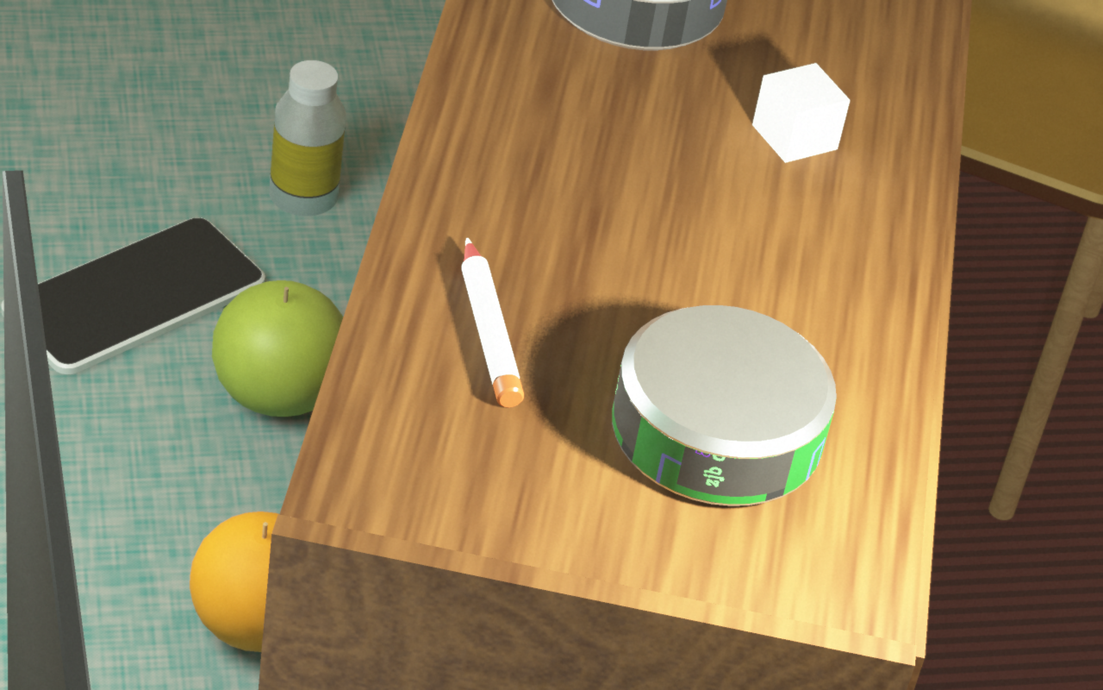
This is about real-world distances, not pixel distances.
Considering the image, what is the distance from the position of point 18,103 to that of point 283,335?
0.343 m

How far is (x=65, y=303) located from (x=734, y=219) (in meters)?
0.602

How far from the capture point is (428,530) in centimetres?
102.9

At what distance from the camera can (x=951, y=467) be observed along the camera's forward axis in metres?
3.039

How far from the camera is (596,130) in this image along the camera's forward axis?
1.220 meters

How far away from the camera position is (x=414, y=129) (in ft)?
3.951

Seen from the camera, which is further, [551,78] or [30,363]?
[551,78]

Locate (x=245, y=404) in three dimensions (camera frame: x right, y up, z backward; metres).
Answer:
(-0.180, -0.035, -1.598)

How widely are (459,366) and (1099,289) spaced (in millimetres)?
2239

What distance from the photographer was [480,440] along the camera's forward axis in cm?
106.8

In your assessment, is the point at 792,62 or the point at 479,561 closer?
the point at 479,561

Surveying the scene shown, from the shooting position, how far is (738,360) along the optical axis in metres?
1.069

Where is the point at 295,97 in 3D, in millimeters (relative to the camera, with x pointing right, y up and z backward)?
(-161, 155, -1707)

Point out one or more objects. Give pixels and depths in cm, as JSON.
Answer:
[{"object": "phone", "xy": [140, 293], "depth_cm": 167.2}, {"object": "bottle", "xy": [308, 141], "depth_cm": 171.6}]

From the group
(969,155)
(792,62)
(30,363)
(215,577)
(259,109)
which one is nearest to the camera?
(30,363)

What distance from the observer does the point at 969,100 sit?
9.079 feet

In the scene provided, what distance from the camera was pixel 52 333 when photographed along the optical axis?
5.370 feet

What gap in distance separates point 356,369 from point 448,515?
85mm
